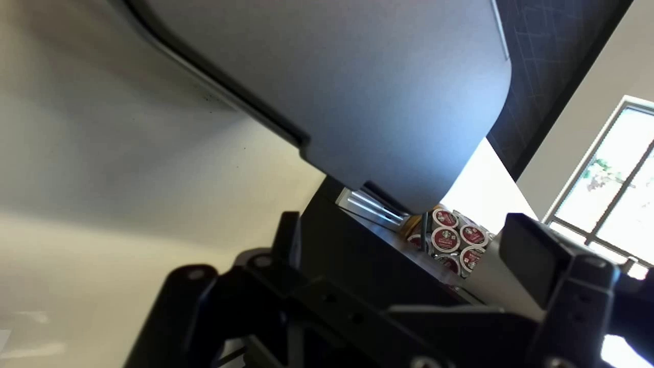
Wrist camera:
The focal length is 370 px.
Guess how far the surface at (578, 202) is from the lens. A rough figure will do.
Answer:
about 347 centimeters
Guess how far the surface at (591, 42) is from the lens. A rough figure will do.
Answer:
about 354 centimeters
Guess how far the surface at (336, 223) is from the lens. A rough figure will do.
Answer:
about 47 centimeters
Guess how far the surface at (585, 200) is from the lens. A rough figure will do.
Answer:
about 345 centimeters
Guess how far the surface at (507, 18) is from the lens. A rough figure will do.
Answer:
about 237 centimeters
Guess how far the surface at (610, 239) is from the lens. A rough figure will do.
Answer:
about 326 centimeters
